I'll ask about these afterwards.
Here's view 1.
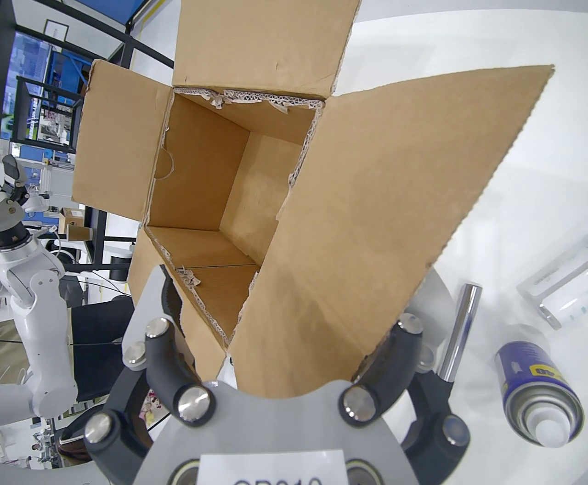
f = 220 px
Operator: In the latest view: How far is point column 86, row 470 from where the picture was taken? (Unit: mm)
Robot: 368
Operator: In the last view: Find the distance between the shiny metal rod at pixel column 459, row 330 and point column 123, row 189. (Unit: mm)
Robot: 515
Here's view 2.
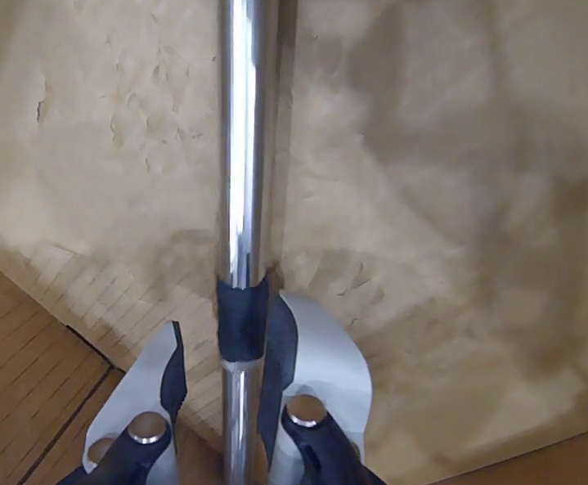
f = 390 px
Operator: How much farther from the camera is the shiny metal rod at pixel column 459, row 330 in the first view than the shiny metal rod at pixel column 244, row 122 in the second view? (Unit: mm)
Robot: 119
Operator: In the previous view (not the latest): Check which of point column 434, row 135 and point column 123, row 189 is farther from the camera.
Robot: point column 123, row 189
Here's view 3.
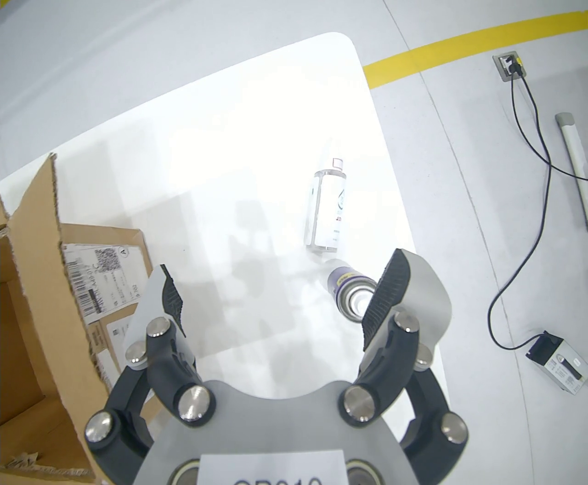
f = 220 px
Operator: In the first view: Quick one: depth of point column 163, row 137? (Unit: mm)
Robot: 349
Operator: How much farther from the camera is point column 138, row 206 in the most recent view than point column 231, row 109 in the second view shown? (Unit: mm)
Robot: 222
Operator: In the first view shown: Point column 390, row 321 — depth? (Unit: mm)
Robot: 88
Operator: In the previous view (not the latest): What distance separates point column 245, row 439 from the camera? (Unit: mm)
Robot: 152
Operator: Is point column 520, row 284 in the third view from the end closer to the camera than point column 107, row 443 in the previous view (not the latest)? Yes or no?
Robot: No.
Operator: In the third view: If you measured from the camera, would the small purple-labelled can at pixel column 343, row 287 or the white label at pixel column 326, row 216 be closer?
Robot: small purple-labelled can
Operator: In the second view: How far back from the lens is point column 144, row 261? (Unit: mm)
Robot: 151
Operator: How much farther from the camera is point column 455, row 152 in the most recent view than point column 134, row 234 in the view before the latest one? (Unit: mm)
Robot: 654
